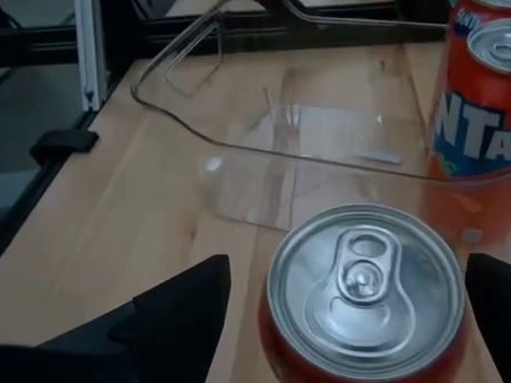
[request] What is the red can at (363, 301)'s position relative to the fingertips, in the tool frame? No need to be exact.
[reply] The fingertips will meet the red can at (363, 301) after a gripper-frame move of 0 centimetres right, 0 centimetres down and 1 centimetre back.
